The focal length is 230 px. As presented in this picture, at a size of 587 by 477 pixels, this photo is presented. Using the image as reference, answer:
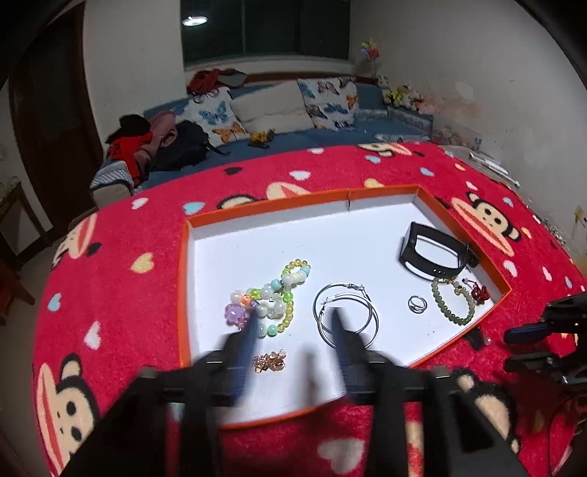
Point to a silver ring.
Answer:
[416,303]

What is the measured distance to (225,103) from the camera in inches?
50.02

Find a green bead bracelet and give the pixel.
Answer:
(453, 301)

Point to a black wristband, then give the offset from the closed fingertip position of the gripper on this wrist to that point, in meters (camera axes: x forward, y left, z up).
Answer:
[435, 253], offset (0.092, -0.162, 0.037)

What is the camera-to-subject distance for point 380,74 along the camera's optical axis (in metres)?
1.771

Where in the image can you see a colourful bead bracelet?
(275,297)

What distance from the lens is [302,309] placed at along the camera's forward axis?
178mm

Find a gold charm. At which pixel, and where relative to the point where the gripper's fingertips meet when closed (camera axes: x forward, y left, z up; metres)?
(270, 361), offset (0.018, 0.017, -0.041)

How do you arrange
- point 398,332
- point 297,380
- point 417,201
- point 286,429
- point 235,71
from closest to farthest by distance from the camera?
point 286,429 → point 297,380 → point 398,332 → point 417,201 → point 235,71

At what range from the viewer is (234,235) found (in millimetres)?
233

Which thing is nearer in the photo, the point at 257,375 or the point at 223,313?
the point at 257,375

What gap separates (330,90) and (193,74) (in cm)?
114.5

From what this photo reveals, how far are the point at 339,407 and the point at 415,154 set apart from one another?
1.703ft

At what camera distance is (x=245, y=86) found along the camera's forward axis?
4.493 ft

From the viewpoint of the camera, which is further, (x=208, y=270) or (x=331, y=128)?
(x=331, y=128)

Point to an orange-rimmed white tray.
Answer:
(264, 204)

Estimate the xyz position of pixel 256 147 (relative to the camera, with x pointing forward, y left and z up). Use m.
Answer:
(1.255, 0.231, 0.660)

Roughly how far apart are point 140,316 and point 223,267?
9.6cm

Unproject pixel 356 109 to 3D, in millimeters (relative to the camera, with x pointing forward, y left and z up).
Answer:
(1665, -555, 1305)

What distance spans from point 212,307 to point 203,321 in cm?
1.5

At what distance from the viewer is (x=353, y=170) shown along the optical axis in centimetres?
34.8

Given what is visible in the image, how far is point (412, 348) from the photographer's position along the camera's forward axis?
0.503 ft

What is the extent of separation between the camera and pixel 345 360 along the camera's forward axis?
0.076 metres
